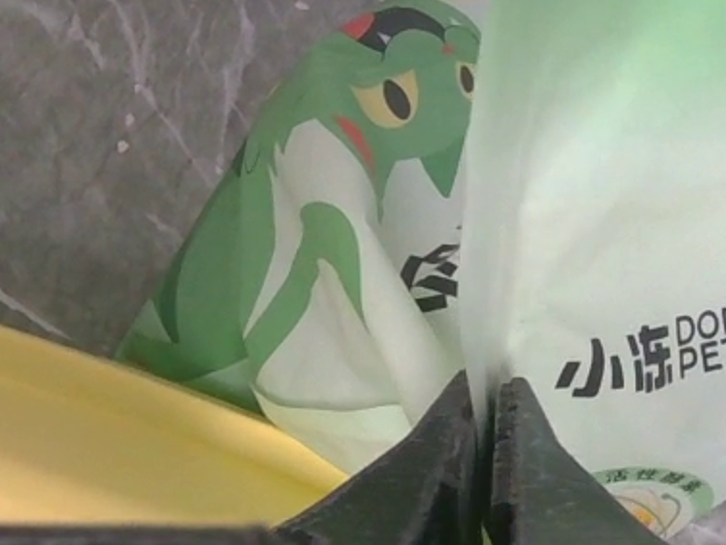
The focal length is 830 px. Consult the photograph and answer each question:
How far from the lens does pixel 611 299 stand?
0.150 m

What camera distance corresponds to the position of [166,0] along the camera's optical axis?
35.3 cm

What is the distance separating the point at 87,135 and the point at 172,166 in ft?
0.104

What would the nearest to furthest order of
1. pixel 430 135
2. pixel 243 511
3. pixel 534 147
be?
pixel 534 147 < pixel 243 511 < pixel 430 135

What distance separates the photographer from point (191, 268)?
27.9 centimetres

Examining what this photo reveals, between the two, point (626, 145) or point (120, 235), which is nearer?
point (626, 145)

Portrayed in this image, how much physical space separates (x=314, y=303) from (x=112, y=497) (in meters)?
0.068

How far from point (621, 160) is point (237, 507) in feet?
0.405

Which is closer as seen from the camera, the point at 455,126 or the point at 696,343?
the point at 696,343

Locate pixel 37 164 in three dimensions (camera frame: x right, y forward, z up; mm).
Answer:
(-117, 337, 40)

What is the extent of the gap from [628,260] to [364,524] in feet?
0.290

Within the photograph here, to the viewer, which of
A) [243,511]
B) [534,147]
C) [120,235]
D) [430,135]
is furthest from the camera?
[120,235]

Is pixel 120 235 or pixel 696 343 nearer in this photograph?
pixel 696 343

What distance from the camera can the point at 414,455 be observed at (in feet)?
0.336

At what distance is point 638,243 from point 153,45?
0.829 ft

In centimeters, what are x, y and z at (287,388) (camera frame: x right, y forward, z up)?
(-1.9, 23.3, -3.1)

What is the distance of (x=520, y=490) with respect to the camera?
8.9 cm

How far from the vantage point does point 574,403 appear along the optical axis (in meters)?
0.148

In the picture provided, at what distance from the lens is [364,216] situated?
0.709 feet

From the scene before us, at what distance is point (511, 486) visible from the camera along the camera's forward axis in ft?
0.296

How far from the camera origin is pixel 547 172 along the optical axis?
145mm

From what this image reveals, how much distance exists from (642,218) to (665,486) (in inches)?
2.12

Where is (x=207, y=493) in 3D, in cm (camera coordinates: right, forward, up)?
(-3.6, 20.9, -5.3)
